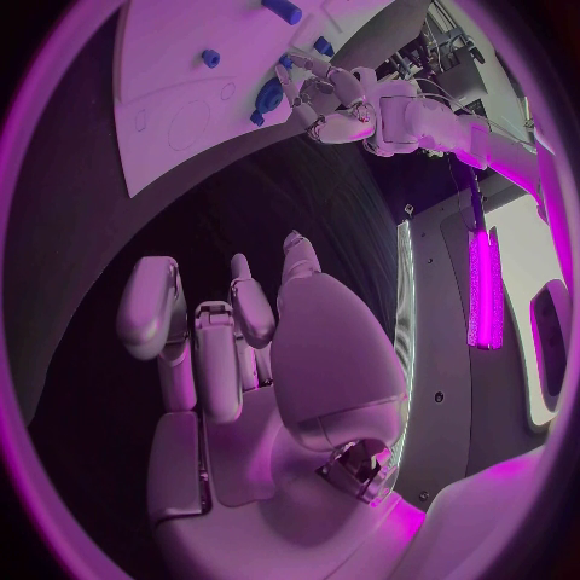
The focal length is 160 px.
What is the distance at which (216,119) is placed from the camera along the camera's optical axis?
172mm

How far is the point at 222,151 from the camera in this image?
0.875 ft

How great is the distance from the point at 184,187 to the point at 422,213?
11.964 feet

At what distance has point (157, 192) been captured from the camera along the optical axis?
18.7 centimetres

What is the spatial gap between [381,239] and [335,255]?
45.55 inches

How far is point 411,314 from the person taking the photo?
1.479 metres

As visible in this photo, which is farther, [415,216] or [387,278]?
[415,216]

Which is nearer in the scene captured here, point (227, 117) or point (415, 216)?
point (227, 117)

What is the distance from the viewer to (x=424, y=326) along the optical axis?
1285 millimetres

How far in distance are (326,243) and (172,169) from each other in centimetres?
83.3

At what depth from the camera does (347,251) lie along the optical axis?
1054 mm

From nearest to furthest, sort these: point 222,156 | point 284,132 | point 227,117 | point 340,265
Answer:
point 227,117, point 222,156, point 284,132, point 340,265

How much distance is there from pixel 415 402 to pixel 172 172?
5.541 feet

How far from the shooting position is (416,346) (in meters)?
1.244

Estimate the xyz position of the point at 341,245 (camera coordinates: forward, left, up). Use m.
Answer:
(1.017, -0.366, 0.231)

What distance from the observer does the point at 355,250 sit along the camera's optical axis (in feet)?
3.773

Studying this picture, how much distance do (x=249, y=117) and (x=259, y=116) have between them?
18 millimetres

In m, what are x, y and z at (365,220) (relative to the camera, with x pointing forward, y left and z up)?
(1.463, -0.802, 0.558)

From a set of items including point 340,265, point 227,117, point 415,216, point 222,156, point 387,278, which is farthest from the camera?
point 415,216

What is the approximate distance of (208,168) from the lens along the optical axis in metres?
0.266

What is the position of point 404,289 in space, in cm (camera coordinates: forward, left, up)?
(175.8, -151.6, 0.5)

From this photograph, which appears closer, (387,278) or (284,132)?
(284,132)

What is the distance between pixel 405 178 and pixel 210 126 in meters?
3.301
